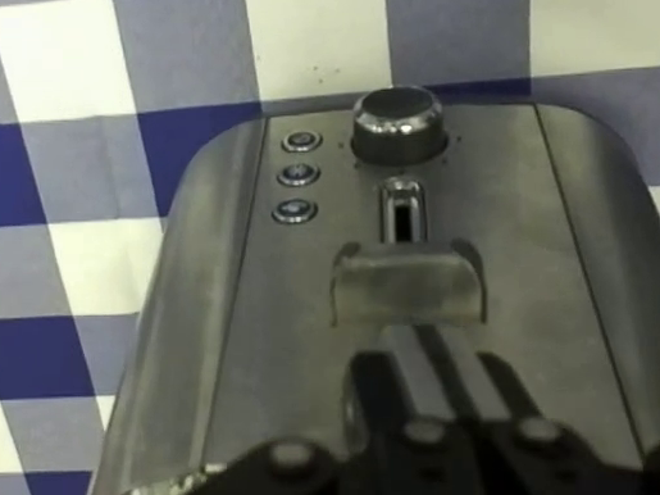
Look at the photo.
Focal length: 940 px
From the camera's viewpoint, the closer of the lever at 409,286 and the dark-topped knob at 399,125 is the lever.
The surface at 290,239 and the surface at 463,428 sit about 11.0 cm from each other.
The surface at 514,223 lies at roughly 23.1 cm from the camera.
As far as I can tell, the surface at 572,203 is 24.2 cm from the camera.
The depth at the surface at 271,267 is 22.7 cm.
Looking at the surface at 463,428 and the surface at 490,136, the one further back is the surface at 490,136.
In camera coordinates, the surface at 369,205 has a depth of 24.2 cm.
A straight line from the surface at 572,203 to the dark-topped knob at 399,125 would be 4.8 cm long.
